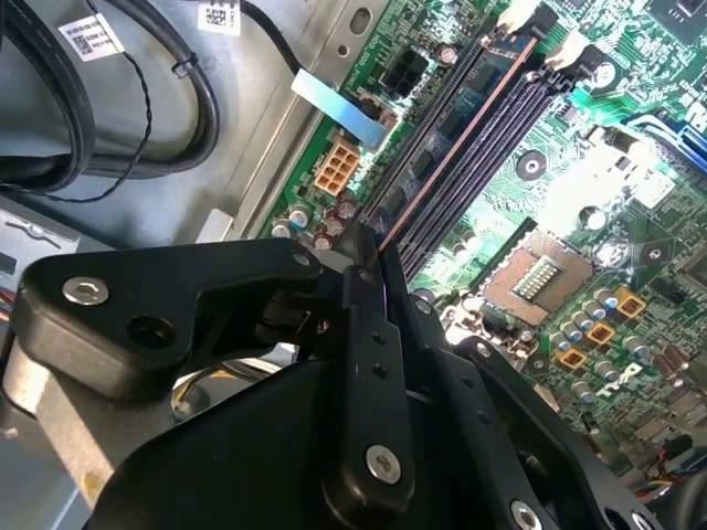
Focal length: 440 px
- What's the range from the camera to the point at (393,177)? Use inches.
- 6.7 in
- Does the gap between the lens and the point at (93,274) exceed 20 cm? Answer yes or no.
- no
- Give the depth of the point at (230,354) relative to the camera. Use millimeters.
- 102 mm
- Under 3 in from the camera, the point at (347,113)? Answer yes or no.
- no
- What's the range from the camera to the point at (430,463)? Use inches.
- 2.9 in
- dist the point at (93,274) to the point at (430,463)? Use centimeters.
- 6.5 cm
